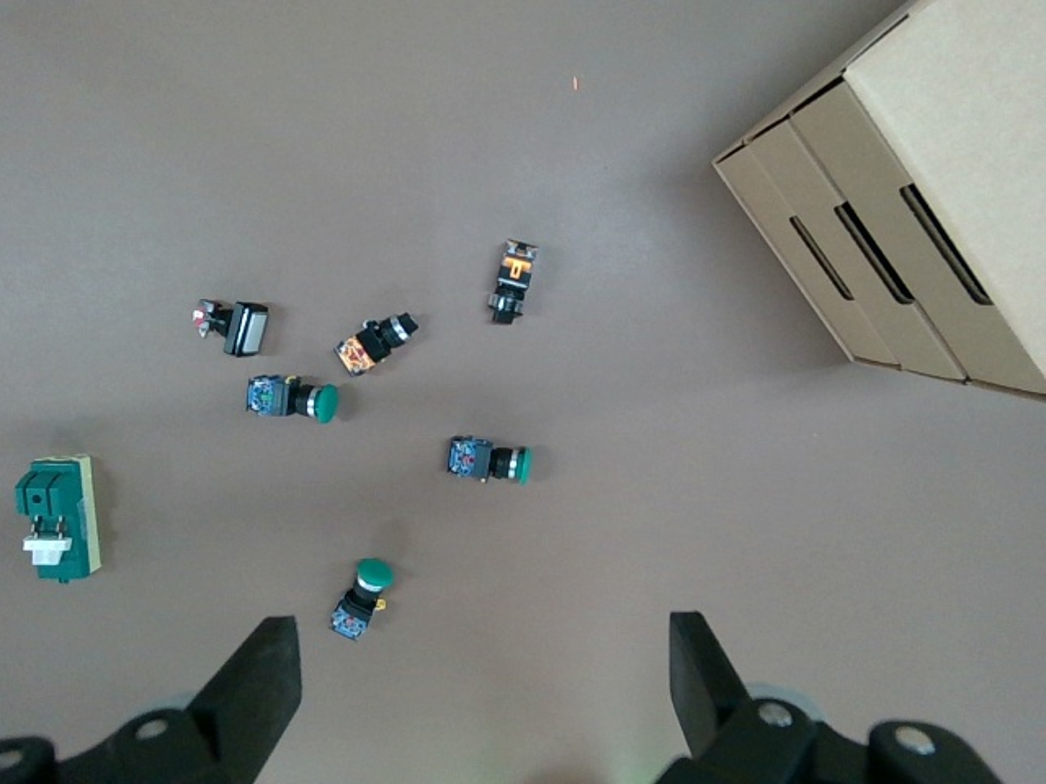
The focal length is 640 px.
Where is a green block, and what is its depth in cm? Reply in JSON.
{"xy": [56, 490], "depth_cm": 59.5}
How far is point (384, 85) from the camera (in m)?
0.58
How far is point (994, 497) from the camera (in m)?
0.65
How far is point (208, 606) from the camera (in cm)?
66.0
